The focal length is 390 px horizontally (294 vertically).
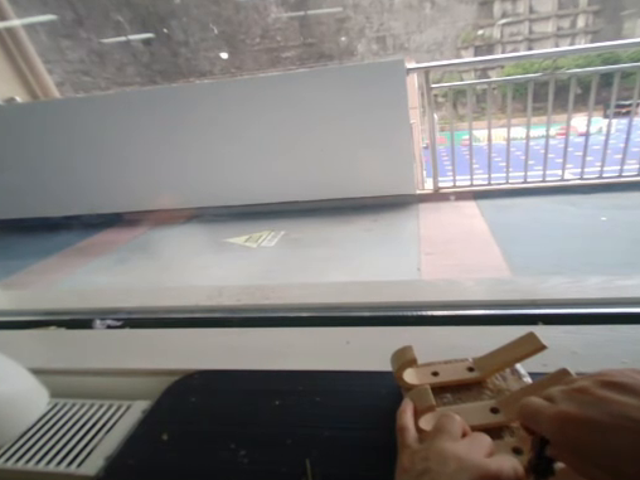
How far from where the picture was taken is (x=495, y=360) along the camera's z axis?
393 millimetres

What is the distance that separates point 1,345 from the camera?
71.9cm

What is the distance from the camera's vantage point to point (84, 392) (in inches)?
21.97

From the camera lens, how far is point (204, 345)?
1.974ft

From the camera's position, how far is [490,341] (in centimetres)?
52.2

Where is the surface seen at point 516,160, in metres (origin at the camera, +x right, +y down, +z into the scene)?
(1.393, -0.748, 2.609)

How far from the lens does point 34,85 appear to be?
10.231ft

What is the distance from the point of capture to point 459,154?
2.678 m

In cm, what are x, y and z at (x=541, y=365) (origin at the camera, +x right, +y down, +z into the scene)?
(26.1, 19.5, 44.8)

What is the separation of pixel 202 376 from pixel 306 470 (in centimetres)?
21.5

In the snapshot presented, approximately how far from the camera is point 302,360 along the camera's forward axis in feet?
1.763

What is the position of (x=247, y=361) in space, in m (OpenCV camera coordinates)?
(-0.093, 0.213, 0.552)

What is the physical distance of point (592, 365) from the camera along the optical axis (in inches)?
17.02
